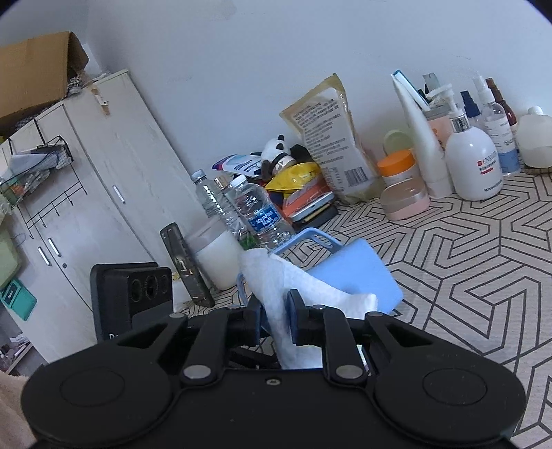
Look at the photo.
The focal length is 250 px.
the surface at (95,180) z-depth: 86.0cm.
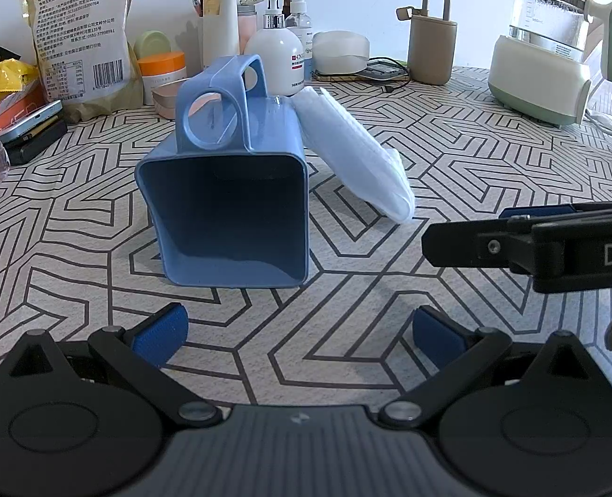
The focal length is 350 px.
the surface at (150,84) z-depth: 36.4cm.
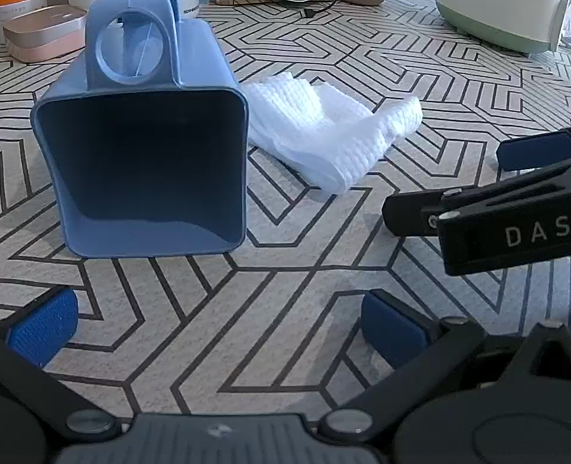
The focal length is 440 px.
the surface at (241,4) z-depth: 43.1cm.
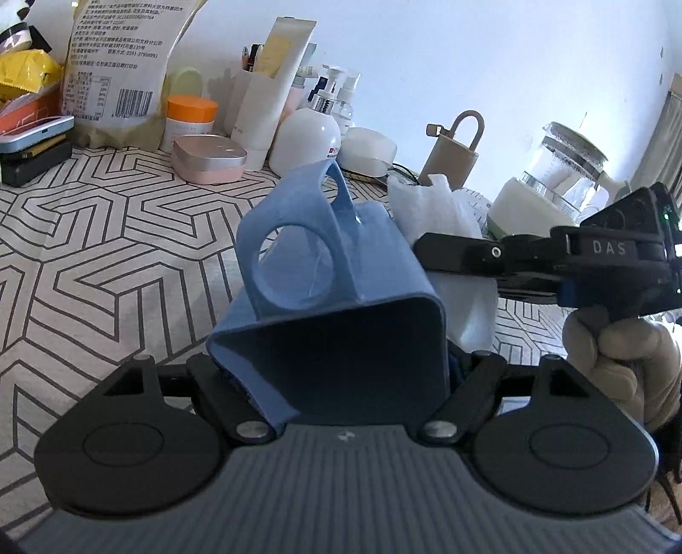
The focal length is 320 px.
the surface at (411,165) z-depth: 61.3cm.
